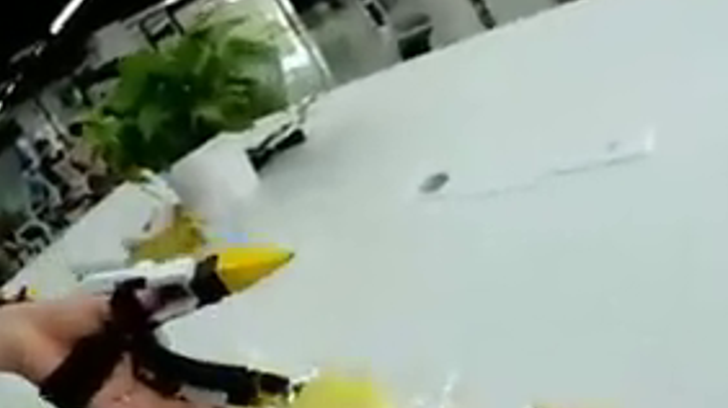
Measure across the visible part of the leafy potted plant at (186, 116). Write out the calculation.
Real span ≈ 28.9 cm
Opposite edges: (160, 171), (232, 22)
Span in pixels = √((232 − 160)² + (171 − 22)²) = 165 px
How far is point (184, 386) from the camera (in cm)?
36.0
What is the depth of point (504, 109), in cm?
68.1
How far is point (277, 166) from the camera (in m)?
1.06
